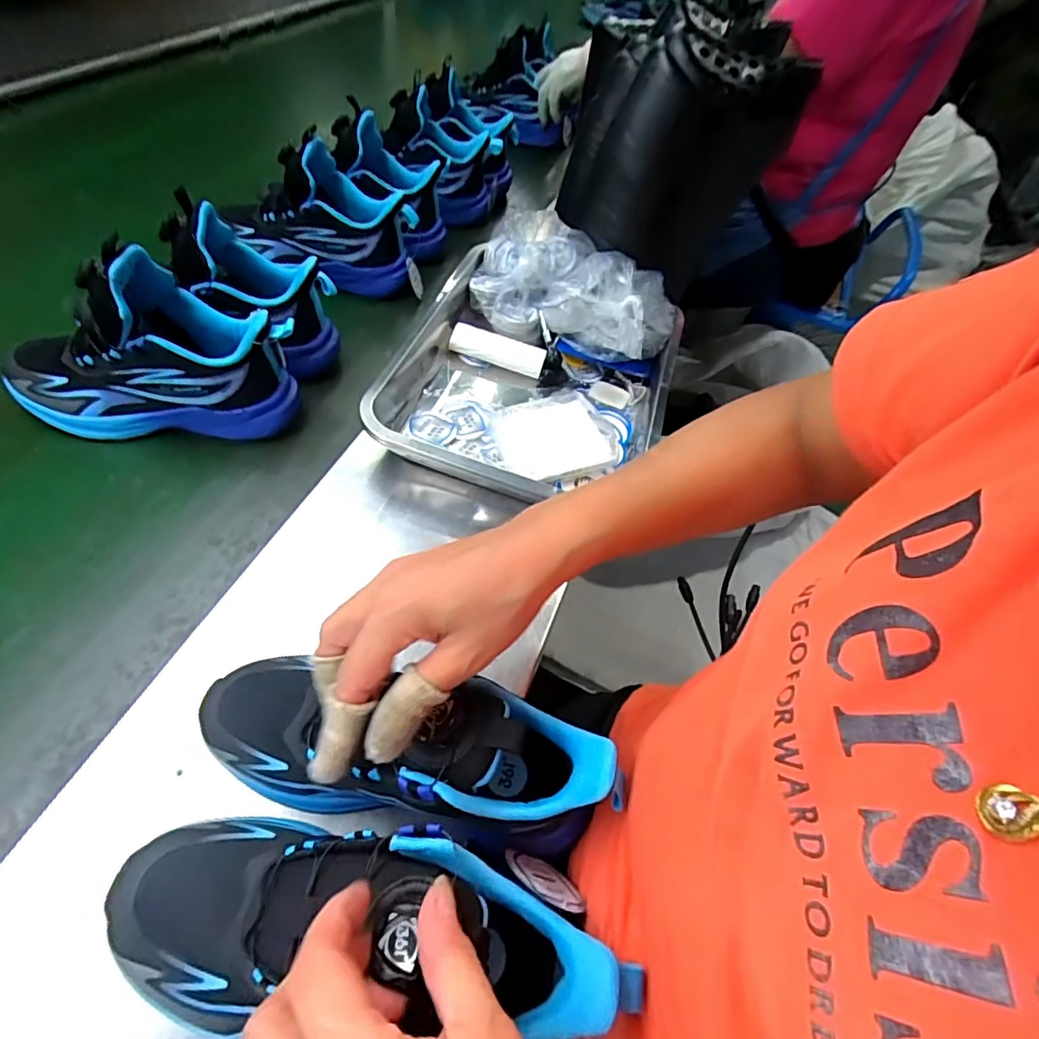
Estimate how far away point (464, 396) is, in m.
0.523
